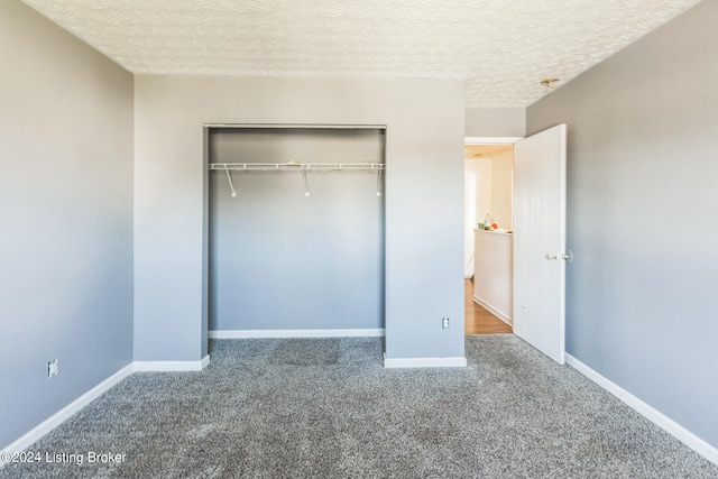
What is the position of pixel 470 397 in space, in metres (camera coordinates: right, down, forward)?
(0.82, 1.16, 2.37)

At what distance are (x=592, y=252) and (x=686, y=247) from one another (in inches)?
29.2

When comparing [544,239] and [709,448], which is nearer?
[709,448]

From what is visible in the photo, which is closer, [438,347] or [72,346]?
[72,346]

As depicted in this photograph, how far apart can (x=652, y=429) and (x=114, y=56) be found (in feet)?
14.8

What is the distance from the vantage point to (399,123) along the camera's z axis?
2.82 meters

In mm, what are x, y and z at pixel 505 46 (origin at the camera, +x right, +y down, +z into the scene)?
(1039, -1369, 2293)

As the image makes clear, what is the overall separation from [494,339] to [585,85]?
2535 mm

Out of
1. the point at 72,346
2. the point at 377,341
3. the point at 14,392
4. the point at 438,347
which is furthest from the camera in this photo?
the point at 377,341

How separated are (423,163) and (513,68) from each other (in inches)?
40.3

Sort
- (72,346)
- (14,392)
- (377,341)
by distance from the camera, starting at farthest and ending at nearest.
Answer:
(377,341), (72,346), (14,392)

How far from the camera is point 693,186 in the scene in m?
1.87

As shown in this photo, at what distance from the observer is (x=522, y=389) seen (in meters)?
2.47

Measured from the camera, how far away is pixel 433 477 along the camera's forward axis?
5.35 ft

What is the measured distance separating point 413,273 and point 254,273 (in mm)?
1739

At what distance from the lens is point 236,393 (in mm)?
2430

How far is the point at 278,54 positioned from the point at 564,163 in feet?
8.28

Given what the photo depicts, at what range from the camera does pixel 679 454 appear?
5.93 ft

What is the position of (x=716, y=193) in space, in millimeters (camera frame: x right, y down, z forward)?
(1943, -250, 1758)

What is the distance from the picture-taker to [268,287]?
3.51 m

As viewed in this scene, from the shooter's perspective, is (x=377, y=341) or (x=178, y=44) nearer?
(x=178, y=44)

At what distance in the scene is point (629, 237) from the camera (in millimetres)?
2303

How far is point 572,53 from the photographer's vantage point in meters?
2.40
